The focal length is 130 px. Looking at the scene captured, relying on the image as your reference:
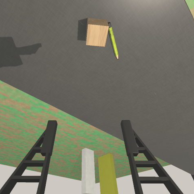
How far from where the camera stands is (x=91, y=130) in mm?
2430

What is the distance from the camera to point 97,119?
24.71 inches

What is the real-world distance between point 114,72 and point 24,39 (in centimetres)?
28.4

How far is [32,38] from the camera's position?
34.0 cm

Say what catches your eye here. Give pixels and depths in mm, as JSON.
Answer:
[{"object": "block", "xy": [96, 32], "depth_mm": 301}, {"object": "pencil", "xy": [113, 40], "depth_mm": 356}]

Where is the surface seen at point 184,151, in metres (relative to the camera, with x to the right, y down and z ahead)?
(0.591, 0.373, 0.965)

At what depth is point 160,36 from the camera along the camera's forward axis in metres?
0.37

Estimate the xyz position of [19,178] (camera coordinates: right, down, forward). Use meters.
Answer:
(-0.057, 0.060, 0.092)

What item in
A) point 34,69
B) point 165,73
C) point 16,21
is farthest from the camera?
point 165,73

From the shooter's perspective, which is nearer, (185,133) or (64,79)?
(64,79)

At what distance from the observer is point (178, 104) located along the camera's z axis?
58.5cm

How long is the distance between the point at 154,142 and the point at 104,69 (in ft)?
2.10

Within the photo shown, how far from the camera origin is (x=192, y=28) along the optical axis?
0.36 metres

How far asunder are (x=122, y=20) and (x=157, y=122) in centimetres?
52.1

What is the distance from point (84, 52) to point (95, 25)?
0.337 ft

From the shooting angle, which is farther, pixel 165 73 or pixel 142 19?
pixel 165 73

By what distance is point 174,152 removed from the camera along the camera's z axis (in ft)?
3.18

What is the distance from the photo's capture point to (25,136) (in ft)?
8.11
